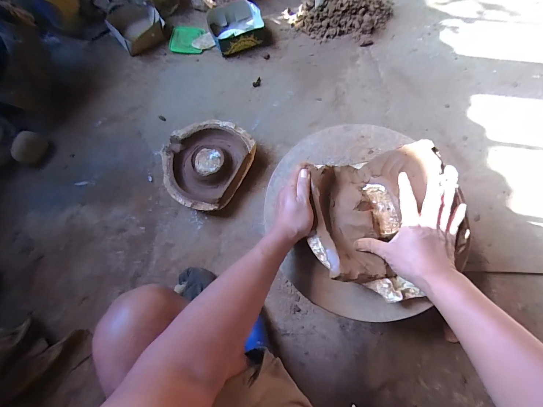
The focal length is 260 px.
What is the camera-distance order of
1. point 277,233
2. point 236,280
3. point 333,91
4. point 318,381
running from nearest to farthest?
point 236,280 < point 277,233 < point 318,381 < point 333,91

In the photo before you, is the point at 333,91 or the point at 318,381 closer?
the point at 318,381

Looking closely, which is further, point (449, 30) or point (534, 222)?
point (449, 30)

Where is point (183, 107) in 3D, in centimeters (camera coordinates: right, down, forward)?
(-32.3, -35.6, 96.6)

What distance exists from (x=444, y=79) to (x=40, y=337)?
1.512 meters

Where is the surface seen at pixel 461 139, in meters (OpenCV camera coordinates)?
(0.641, -0.214, 0.883)

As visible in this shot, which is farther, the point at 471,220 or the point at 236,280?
the point at 471,220

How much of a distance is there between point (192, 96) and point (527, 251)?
1191mm

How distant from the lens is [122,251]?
0.791m

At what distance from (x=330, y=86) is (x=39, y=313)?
115.0 centimetres

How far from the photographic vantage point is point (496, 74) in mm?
983

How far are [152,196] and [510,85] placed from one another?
133.6 centimetres

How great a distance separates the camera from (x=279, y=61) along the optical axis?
1008 millimetres

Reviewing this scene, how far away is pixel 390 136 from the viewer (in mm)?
577

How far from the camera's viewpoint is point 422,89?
96.0 cm

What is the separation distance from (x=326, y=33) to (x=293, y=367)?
117.0 cm

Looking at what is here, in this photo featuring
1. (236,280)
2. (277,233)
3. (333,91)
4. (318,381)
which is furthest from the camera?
(333,91)

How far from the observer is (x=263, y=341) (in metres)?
0.641

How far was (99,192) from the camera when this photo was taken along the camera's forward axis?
852 millimetres

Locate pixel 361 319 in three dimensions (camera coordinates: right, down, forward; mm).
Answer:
(164, 210, 475)

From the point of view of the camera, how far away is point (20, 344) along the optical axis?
0.662 m

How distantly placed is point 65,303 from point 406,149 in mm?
948

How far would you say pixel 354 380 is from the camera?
664mm
